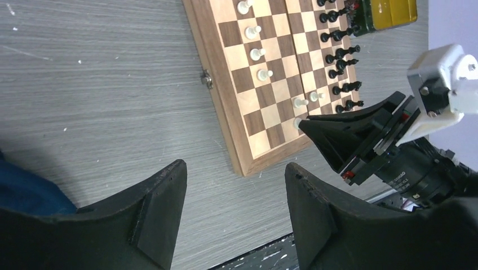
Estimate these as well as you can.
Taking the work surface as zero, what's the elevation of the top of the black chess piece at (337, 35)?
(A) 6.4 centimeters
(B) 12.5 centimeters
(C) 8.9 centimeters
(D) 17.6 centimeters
(A) 6.4 centimeters
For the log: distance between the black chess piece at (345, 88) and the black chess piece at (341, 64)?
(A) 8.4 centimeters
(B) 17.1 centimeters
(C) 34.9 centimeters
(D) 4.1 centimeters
(D) 4.1 centimeters
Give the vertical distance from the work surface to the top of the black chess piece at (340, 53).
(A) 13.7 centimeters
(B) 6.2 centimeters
(B) 6.2 centimeters
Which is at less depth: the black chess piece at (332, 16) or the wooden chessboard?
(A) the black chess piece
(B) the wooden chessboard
(B) the wooden chessboard
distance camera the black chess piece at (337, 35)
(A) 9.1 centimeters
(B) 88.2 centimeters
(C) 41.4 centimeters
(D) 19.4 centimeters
(C) 41.4 centimeters
